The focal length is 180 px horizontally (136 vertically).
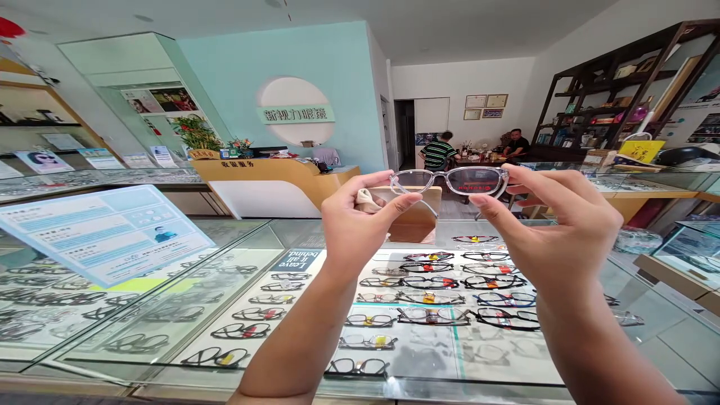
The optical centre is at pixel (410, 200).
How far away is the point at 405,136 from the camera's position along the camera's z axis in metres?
5.877

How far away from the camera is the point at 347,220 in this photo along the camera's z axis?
17.5 centimetres

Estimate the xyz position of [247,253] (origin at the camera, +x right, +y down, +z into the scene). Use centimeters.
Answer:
(-76.7, 33.0, 84.4)

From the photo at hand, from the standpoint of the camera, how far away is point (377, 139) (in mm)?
2657

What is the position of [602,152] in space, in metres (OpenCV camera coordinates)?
(1.683, -0.559, 1.560)

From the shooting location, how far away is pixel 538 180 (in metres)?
0.147

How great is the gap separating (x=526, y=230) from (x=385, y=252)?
726mm

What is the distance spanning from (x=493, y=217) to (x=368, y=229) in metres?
0.118

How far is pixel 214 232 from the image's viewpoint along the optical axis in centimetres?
100.5

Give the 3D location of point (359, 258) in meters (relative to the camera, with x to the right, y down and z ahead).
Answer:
(-0.051, 0.078, 0.180)

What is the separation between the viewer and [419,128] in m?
3.884

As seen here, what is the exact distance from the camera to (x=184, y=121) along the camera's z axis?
1546 mm

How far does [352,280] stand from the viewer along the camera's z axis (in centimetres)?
19.0

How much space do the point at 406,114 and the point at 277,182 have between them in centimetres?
463.7

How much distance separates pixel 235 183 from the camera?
6.355ft
